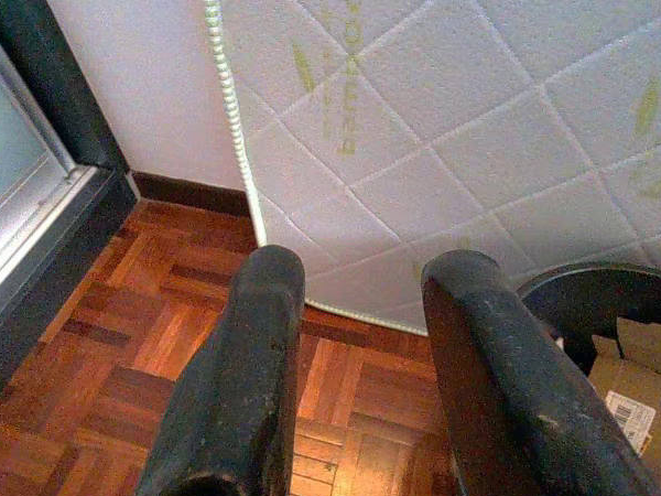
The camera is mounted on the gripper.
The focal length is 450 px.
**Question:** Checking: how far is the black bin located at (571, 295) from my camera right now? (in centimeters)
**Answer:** Somewhere near 45.9 cm.

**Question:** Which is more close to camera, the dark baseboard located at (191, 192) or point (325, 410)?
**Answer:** Closer: point (325, 410)

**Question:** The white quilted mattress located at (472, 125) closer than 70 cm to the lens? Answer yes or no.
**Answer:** Yes

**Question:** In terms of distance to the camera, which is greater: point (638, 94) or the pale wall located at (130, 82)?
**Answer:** The pale wall located at (130, 82) is further.

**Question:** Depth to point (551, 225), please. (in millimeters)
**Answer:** 463 mm or so.

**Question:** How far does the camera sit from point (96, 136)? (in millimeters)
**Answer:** I'd estimate 750 mm.

